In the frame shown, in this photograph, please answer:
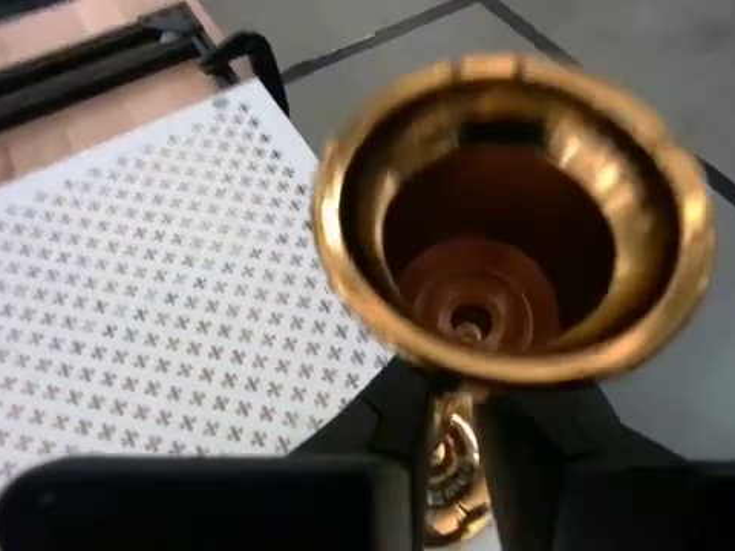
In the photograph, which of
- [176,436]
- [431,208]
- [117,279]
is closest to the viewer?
[431,208]

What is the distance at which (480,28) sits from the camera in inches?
73.15

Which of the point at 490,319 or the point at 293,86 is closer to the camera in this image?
the point at 490,319

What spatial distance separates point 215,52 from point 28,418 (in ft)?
1.384

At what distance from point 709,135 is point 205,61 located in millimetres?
1633

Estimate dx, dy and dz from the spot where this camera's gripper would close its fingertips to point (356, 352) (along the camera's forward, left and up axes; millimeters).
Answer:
(127, 25, -18)

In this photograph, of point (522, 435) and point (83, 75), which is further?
point (83, 75)

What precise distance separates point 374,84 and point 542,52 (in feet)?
2.097

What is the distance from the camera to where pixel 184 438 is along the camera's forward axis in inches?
8.82

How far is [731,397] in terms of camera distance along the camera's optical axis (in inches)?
44.25

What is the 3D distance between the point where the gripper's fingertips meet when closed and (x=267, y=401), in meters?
0.142

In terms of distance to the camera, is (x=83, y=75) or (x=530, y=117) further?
(x=83, y=75)

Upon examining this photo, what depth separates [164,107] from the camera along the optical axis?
1.804 ft

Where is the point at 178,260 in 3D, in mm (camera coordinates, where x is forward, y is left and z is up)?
(270, 99, 8)

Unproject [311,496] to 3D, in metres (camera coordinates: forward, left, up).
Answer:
(0.034, 0.004, -0.015)

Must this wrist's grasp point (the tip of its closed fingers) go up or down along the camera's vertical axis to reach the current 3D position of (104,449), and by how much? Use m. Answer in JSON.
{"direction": "down", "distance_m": 0.058}

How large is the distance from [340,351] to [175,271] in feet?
0.326

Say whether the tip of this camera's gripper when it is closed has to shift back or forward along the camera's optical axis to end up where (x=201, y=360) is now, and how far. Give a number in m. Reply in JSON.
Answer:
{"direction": "forward", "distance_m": 0.134}

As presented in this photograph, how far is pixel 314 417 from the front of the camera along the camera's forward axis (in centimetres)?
22.3

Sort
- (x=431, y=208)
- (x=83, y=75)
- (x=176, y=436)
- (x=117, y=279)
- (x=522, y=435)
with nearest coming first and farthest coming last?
1. (x=522, y=435)
2. (x=431, y=208)
3. (x=176, y=436)
4. (x=117, y=279)
5. (x=83, y=75)

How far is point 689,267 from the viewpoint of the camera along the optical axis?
0.209 feet

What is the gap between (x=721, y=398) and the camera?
44.26 inches

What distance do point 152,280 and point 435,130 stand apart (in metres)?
0.220

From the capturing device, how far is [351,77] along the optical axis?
1784mm

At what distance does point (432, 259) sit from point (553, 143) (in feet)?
0.105

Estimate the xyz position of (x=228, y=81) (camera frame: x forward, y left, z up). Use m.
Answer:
(0.551, 0.149, 0.211)

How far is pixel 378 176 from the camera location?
8.2 cm
